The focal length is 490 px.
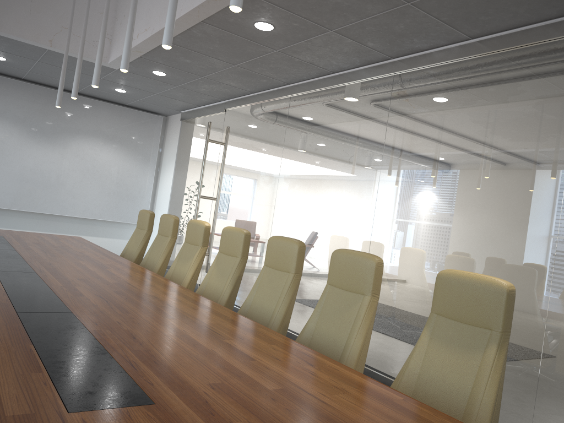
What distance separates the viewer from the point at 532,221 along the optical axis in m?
4.02

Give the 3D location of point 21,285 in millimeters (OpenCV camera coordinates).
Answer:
(-1624, 461, 3042)

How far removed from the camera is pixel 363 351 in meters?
2.91

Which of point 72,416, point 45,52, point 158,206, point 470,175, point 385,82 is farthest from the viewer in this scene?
point 158,206

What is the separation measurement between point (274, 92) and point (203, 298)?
185 inches

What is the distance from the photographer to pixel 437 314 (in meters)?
2.66

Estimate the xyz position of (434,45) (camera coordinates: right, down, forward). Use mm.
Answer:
(1545, -1680, 4957)

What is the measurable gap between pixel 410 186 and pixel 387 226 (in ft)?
1.64

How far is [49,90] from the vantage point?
9.66 meters

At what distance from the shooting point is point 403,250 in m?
5.08

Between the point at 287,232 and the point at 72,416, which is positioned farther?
the point at 287,232

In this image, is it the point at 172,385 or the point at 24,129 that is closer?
the point at 172,385

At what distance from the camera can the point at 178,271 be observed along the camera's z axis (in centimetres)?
508

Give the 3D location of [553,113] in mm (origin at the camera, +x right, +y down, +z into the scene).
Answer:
(2218, -799, 3993)

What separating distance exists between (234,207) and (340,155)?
2.57 meters

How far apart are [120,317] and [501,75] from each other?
3.82 metres

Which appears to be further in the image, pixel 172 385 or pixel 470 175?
pixel 470 175

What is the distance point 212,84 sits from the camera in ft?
25.5

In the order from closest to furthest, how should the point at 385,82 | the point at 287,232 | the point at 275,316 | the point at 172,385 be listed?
the point at 172,385 < the point at 275,316 < the point at 385,82 < the point at 287,232

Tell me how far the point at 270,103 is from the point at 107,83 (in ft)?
10.8

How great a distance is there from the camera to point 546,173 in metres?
3.98

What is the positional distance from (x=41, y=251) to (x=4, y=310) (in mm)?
2478

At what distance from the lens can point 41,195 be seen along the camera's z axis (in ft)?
31.8
